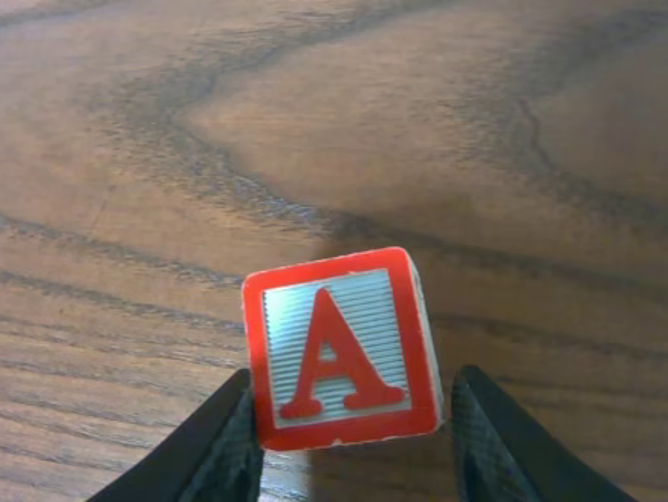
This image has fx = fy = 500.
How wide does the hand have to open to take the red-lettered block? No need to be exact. 3 cm
